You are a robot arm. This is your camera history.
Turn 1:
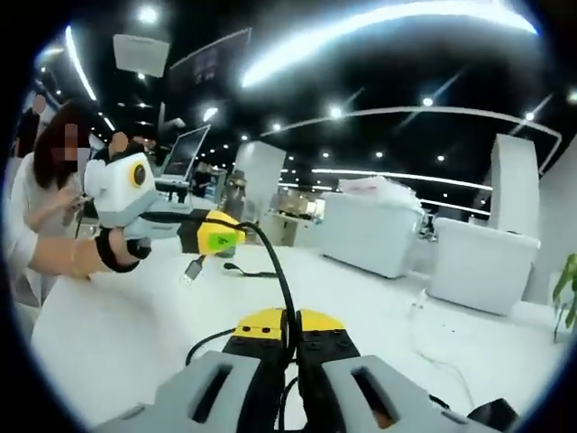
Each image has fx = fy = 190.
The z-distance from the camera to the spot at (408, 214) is 0.569 meters.
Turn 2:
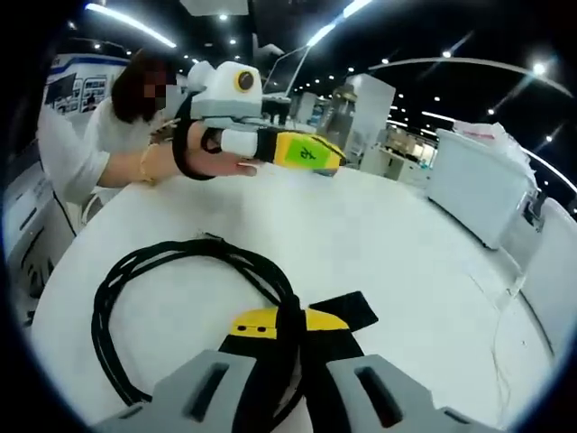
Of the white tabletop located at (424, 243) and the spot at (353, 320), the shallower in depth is the spot at (353, 320).
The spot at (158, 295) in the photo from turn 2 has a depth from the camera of 0.106 meters.
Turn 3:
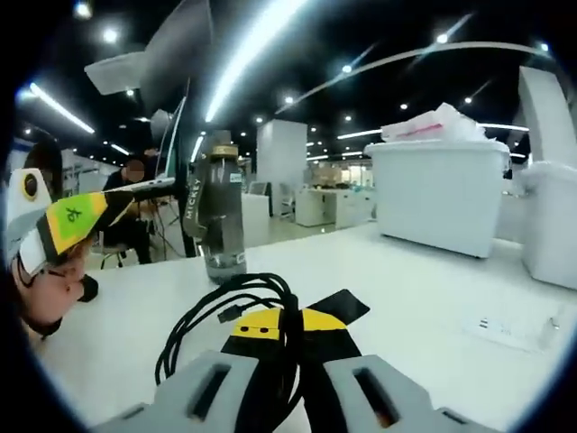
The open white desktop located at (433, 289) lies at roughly 0.238 meters from the camera.
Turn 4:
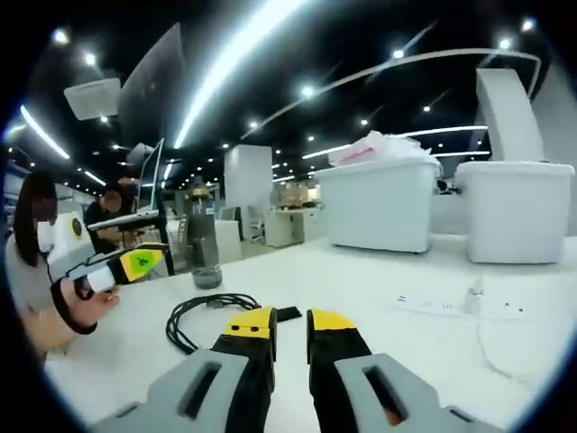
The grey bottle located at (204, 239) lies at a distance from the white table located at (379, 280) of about 0.379 meters.
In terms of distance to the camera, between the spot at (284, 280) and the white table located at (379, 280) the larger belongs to the spot at (284, 280).
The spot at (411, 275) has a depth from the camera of 0.351 meters.
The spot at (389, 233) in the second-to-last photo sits 0.533 meters from the camera.
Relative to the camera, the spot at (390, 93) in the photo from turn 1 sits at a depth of 2.206 meters.
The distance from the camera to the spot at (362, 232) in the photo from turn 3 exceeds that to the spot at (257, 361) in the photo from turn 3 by 0.565 meters.
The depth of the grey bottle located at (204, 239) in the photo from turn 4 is 0.367 meters.
